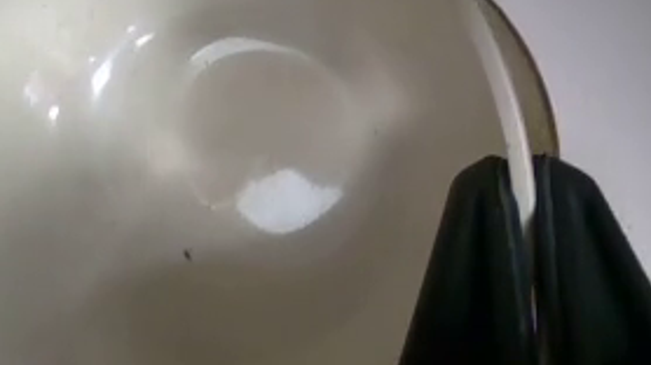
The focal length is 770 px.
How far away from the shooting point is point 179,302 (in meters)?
0.194

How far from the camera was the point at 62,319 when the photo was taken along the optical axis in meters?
0.187

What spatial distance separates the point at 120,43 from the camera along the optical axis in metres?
0.190

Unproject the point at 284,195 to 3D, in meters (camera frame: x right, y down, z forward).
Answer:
(-0.009, 0.003, 0.191)

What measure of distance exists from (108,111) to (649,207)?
5.39 inches

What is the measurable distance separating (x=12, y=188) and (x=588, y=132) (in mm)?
141

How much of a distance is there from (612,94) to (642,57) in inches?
0.52

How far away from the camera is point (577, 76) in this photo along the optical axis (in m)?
0.203

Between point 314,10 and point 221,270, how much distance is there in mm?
67

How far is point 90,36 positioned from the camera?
188 millimetres

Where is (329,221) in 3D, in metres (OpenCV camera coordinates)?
(0.002, 0.009, 0.188)

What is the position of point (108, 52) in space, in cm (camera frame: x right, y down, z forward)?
(-4.9, -3.0, 19.2)

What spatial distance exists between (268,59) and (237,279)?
0.176ft

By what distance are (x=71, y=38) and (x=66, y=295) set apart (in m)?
0.059

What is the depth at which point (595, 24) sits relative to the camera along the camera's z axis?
20.3 centimetres

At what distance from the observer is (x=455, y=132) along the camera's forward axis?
0.158 metres

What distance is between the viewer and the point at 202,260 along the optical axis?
0.195m

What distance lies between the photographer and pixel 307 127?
7.42 inches
